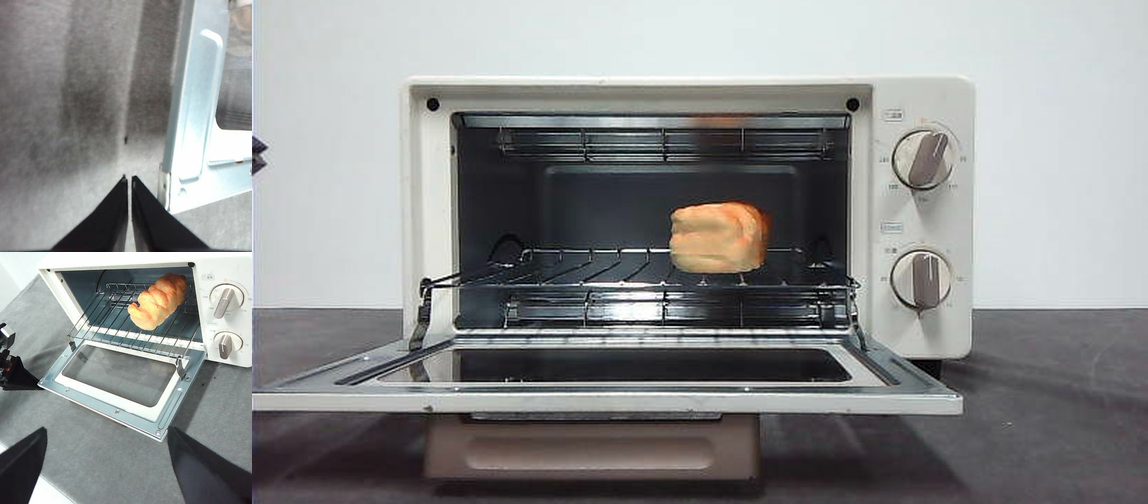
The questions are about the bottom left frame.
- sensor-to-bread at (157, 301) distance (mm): 375
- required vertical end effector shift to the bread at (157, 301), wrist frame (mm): up 49
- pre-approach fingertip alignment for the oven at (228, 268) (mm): right 125, up 88
